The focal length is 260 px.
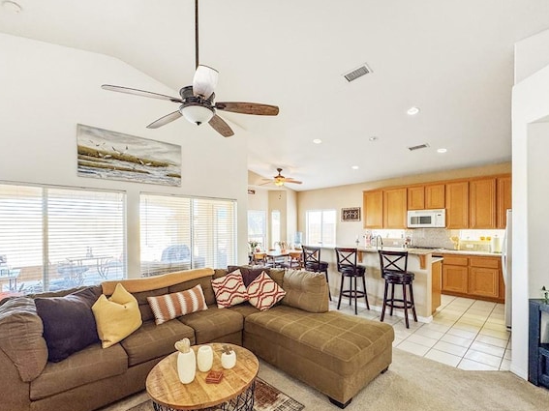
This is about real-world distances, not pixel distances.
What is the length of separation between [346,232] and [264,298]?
5185 millimetres

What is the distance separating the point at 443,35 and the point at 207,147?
11.9ft

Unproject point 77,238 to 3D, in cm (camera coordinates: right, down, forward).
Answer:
(-264, 45, 344)

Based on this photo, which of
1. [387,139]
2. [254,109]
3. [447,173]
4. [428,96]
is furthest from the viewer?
[447,173]

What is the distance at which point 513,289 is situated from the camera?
8.67 ft

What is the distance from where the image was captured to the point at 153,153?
13.5ft

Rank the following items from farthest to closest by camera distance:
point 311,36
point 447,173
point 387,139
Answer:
point 447,173
point 387,139
point 311,36

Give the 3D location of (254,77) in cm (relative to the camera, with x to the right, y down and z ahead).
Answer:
(-28, -171, 360)

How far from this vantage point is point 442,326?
374cm

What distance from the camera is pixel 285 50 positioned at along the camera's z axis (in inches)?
119

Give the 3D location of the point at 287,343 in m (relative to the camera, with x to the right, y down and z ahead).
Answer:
(0.12, 1.30, 2.41)

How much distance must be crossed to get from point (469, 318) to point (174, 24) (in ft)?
18.7

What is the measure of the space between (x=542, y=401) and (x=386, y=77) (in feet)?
11.3

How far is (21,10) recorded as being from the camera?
109 inches

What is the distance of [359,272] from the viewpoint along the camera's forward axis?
4.24m

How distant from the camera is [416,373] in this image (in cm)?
251

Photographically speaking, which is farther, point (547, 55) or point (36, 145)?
point (36, 145)

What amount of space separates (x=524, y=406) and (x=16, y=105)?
5.79 m

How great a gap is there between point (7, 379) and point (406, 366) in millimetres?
3312

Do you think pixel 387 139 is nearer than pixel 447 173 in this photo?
Yes

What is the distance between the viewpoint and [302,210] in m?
9.04

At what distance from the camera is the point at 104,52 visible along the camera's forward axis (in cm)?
369

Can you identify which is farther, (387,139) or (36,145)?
(387,139)
